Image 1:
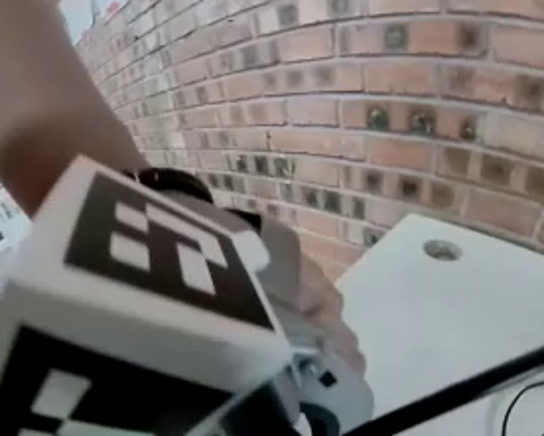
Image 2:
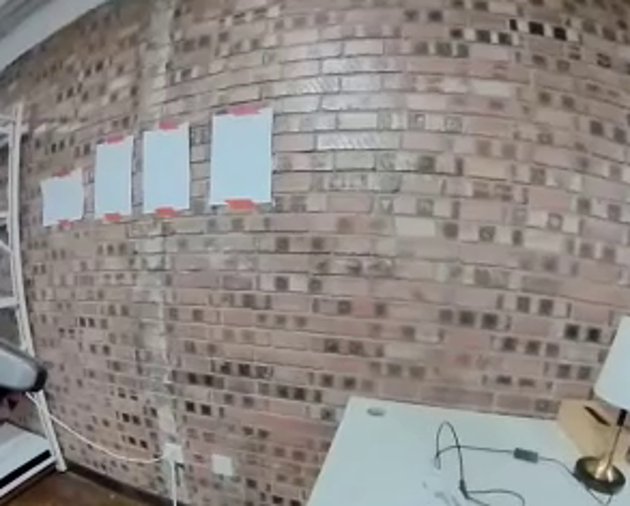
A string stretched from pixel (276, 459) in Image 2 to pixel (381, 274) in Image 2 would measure 77 cm.
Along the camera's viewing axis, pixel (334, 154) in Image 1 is 60 cm out.
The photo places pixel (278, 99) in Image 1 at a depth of 64 cm.
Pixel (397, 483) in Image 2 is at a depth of 52 cm.
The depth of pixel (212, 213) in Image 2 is 109 cm.
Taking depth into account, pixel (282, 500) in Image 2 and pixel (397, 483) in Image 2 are 75 cm apart.
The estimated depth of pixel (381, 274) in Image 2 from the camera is 94 cm.
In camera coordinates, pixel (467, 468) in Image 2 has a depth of 56 cm.
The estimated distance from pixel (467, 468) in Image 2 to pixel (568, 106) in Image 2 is 103 cm.
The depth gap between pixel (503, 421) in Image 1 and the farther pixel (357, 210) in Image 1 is 44 cm.
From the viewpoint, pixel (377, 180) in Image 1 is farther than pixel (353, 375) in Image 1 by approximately 43 cm.
